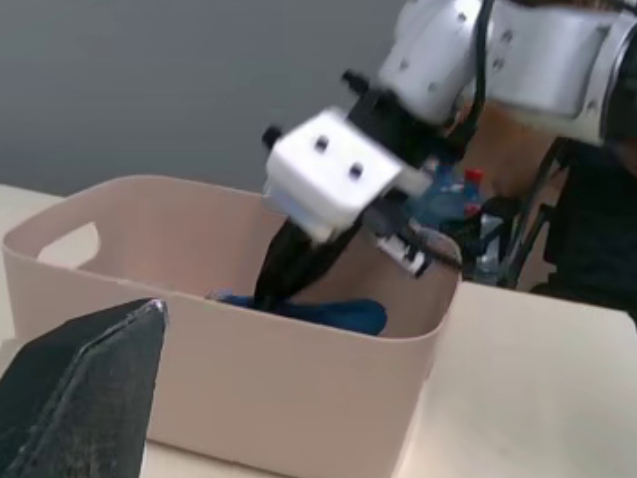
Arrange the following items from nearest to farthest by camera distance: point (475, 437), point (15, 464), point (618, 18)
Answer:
point (15, 464) → point (618, 18) → point (475, 437)

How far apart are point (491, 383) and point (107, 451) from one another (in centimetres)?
41.9

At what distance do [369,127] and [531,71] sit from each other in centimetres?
8.1

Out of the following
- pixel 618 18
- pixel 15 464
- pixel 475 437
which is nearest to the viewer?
pixel 15 464

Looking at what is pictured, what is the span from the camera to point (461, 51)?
341 millimetres

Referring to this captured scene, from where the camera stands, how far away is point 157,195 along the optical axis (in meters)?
0.49

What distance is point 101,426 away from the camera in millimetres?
76

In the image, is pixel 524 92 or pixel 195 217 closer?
pixel 524 92

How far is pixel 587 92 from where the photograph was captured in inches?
12.61

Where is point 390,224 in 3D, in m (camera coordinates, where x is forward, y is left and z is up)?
(0.320, -0.032, 0.006)

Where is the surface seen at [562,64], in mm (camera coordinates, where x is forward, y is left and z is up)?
(321, -110, 79)

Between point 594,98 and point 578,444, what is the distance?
20.8 centimetres

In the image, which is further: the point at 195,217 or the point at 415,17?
the point at 195,217

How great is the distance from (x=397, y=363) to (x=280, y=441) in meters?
0.07

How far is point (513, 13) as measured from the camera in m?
0.34

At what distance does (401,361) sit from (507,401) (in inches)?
6.47

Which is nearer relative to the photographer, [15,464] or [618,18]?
[15,464]

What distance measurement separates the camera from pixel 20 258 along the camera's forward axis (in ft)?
1.15

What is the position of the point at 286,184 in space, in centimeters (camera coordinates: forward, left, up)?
(31.0, 1.4, 2.3)

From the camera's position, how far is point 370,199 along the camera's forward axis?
12.16 inches

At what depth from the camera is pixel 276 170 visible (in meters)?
0.31

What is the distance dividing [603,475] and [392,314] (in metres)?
0.16

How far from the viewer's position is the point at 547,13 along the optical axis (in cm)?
32.8
